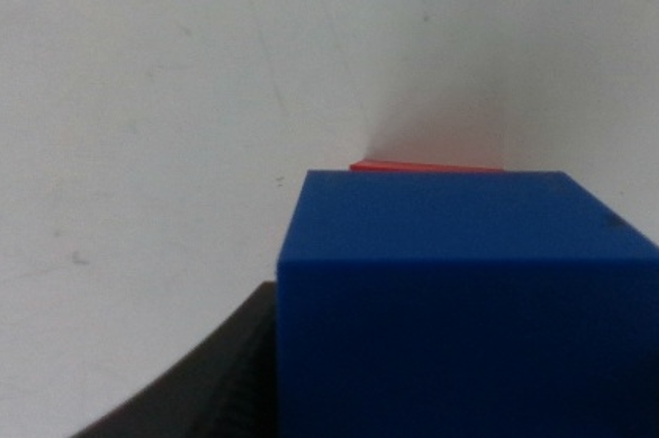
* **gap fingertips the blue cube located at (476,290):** 22mm
